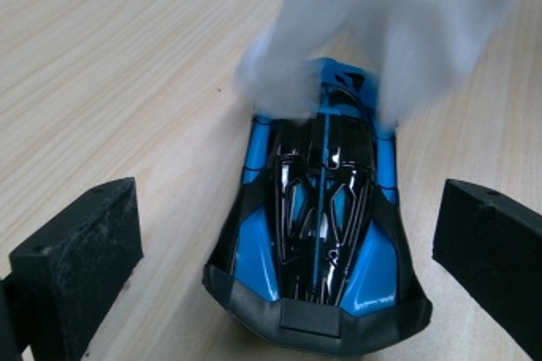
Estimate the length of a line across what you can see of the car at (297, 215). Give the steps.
Real span ≈ 6.6 cm
Edges: (220, 232), (397, 194)
Span in the image = √((397 - 220)² + (232 - 194)²) = 181 px
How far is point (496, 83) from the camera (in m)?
0.202
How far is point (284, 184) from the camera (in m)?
0.127
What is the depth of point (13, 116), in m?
0.192
